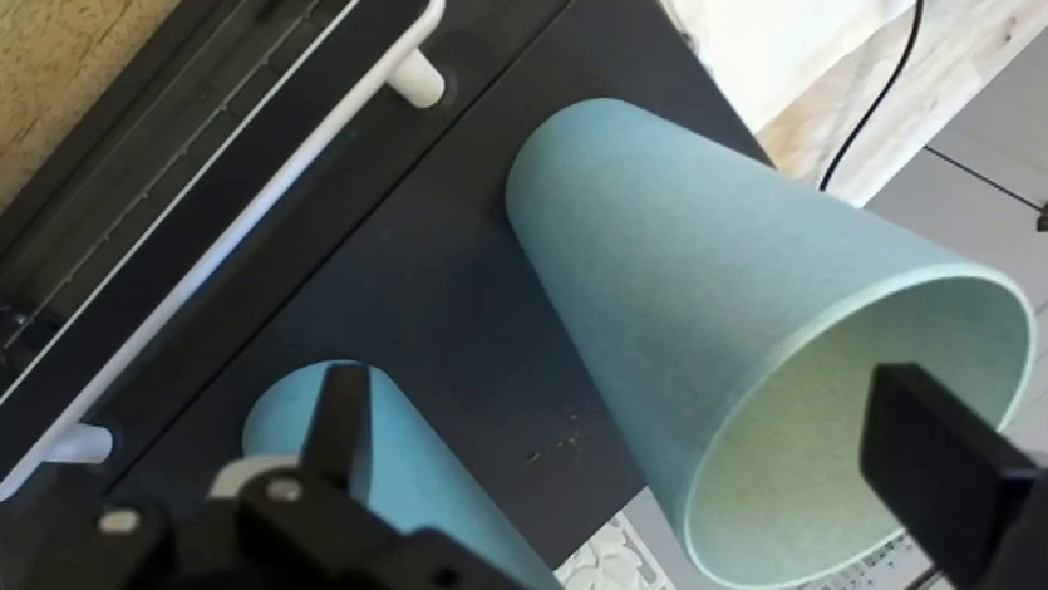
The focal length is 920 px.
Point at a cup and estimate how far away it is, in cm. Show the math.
Pixel: (736, 289)
Opposite edges: (662, 508), (809, 187)
Apparent span = sqrt((809 - 662)^2 + (508 - 187)^2) = 353 px
True span ≈ 7.9 cm
Depth = focal length * true span / apparent span = 920 * 7.9 / 353 = 20.6 cm
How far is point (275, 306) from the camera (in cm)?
28.2
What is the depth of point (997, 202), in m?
1.520
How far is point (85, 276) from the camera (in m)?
0.356
